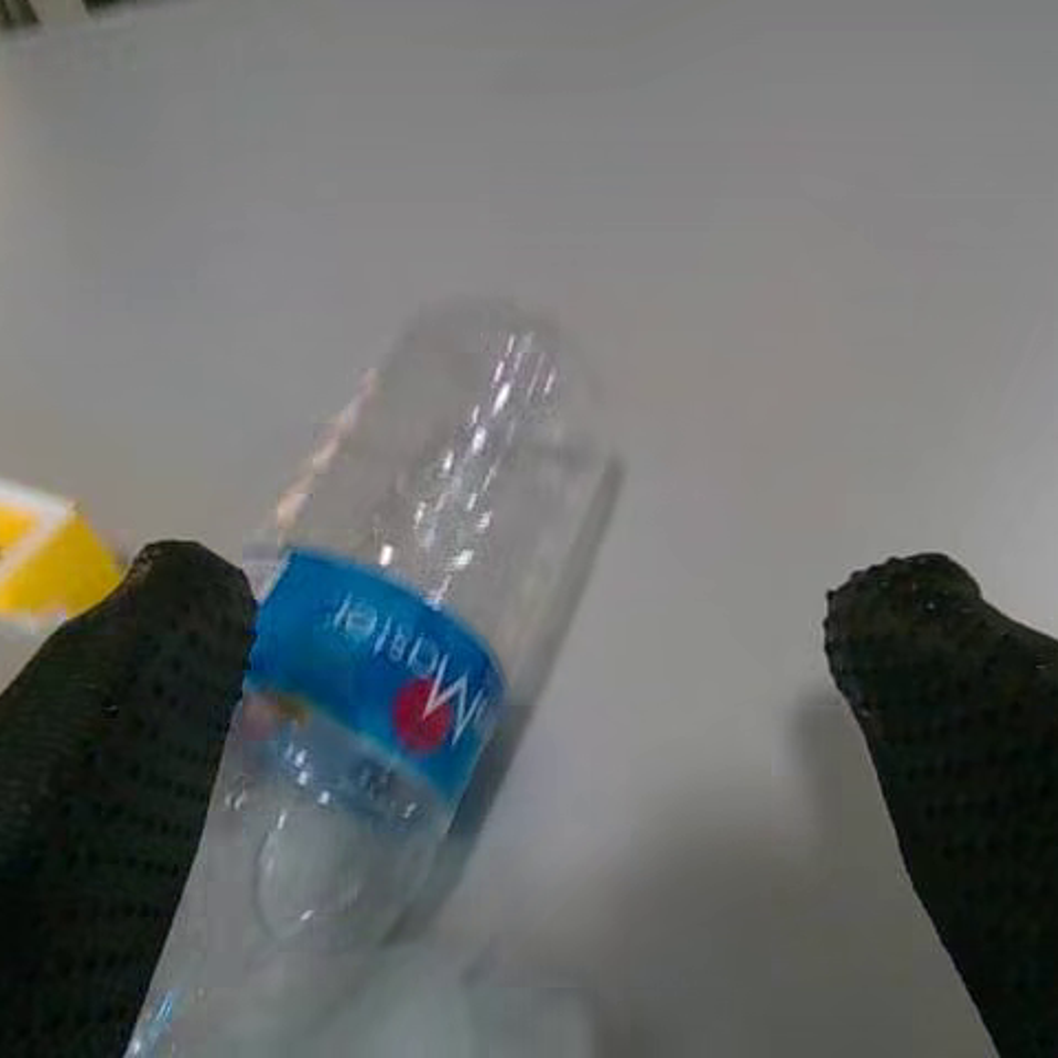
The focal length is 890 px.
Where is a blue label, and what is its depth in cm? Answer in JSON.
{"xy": [349, 640], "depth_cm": 12.9}
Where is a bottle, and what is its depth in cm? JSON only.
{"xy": [320, 858], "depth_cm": 12.6}
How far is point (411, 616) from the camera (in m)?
0.132
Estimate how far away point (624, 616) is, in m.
0.163
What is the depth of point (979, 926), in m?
0.074
